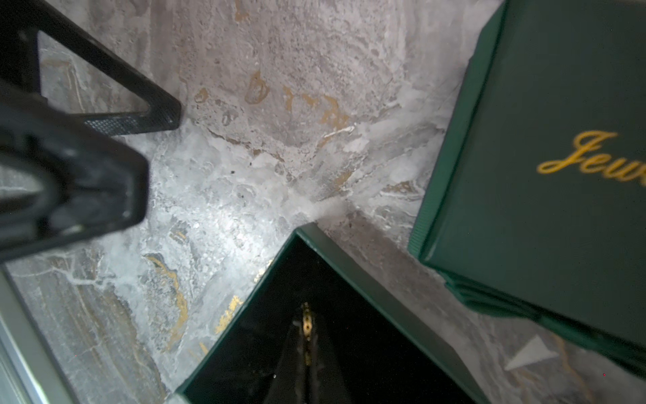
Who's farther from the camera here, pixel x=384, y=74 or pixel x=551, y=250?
Pixel x=384, y=74.

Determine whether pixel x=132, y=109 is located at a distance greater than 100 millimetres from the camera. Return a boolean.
True

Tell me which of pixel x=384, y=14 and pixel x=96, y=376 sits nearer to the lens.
Pixel x=384, y=14.

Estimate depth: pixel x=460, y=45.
100 millimetres.

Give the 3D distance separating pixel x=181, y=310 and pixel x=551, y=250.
161 millimetres.

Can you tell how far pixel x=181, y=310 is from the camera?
127 millimetres.

